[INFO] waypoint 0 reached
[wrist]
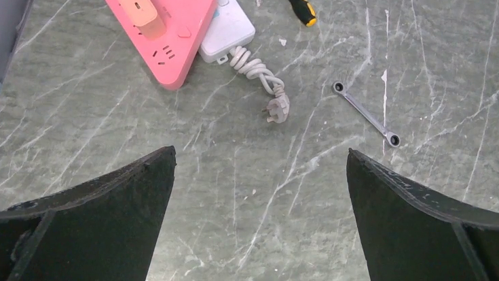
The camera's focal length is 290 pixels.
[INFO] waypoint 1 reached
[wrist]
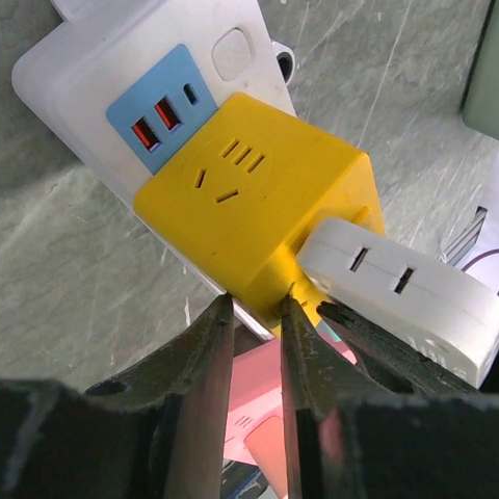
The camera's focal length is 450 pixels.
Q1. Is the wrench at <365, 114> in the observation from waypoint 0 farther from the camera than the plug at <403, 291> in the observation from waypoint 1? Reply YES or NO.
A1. YES

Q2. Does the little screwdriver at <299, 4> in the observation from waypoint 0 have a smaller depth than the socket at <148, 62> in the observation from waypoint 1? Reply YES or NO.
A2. NO

